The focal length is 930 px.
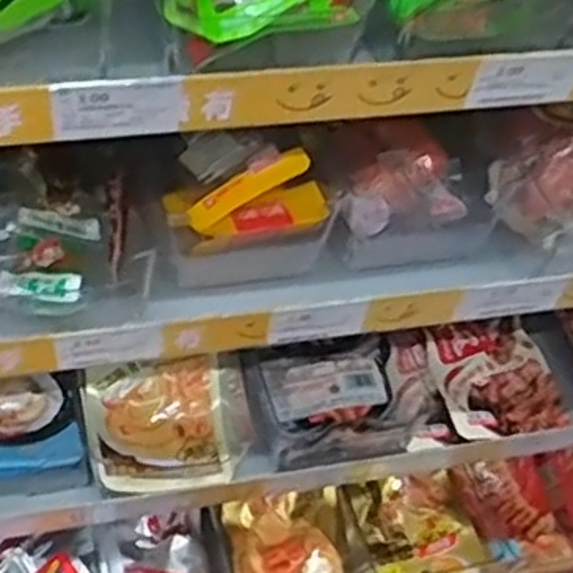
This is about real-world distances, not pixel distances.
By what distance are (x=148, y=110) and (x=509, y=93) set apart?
16.8 cm

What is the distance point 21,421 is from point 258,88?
0.262m

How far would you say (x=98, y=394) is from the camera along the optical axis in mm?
560

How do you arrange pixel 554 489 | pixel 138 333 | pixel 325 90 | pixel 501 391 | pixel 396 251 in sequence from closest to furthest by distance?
pixel 325 90 → pixel 138 333 → pixel 396 251 → pixel 501 391 → pixel 554 489

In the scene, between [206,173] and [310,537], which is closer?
[206,173]

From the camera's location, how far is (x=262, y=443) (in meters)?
0.564

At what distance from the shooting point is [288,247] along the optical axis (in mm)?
503

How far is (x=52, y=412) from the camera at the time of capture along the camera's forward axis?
554 millimetres

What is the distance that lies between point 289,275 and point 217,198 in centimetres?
6.0

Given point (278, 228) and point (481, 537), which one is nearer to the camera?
point (278, 228)

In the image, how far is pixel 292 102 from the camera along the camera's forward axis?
414 mm

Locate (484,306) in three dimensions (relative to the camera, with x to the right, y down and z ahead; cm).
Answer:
(10.6, 1.1, 51.2)

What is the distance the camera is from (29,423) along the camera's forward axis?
0.546 m

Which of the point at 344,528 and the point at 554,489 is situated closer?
the point at 344,528

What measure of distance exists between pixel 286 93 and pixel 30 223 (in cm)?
14.9

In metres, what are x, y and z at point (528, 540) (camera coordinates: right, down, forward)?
(0.186, 0.196, 0.721)

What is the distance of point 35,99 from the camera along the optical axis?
0.380 meters

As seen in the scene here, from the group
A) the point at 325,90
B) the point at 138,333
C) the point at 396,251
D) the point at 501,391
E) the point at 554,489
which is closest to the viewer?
the point at 325,90

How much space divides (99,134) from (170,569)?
1.102 feet

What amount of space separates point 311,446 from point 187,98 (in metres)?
0.241

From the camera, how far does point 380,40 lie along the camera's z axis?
0.433 m

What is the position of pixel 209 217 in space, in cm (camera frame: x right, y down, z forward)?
(-3.9, -3.5, 47.6)

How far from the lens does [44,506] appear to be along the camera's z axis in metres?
0.526
